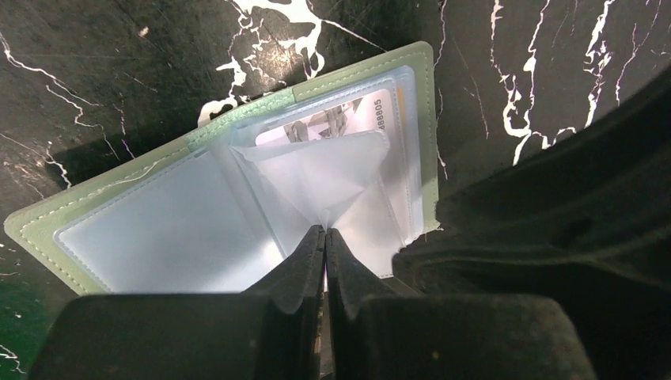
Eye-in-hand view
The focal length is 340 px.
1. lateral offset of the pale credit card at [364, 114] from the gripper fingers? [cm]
Probably 1.7 centimetres to the right.
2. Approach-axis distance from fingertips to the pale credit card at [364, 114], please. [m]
0.034 metres or so.
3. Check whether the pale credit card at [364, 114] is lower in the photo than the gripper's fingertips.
No.
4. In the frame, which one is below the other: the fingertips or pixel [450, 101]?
The fingertips appear below pixel [450, 101] in the frame.
